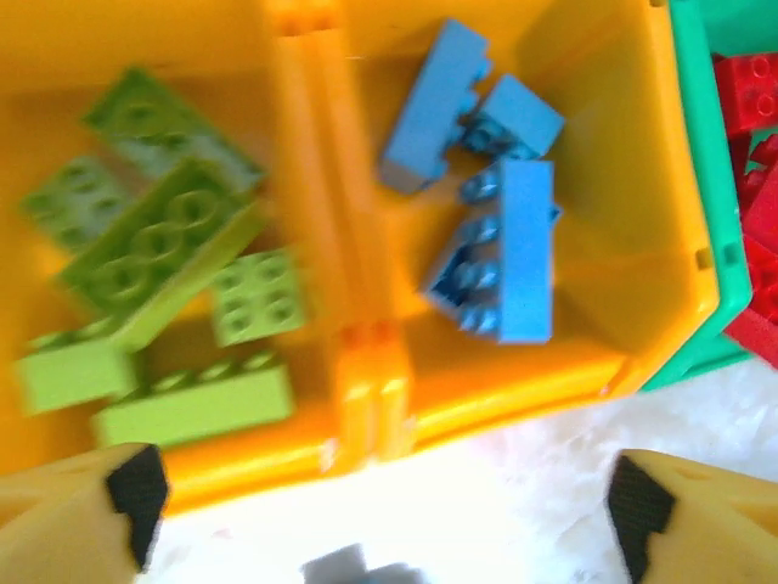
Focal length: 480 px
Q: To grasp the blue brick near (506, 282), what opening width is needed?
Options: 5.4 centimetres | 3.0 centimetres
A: 3.0 centimetres
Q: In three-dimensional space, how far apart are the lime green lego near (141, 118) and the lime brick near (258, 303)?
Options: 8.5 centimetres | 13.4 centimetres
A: 8.5 centimetres
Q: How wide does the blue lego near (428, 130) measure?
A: 2.1 centimetres
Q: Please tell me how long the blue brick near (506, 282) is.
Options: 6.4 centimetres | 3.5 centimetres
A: 6.4 centimetres
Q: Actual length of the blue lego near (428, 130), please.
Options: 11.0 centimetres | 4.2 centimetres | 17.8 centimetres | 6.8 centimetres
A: 6.8 centimetres
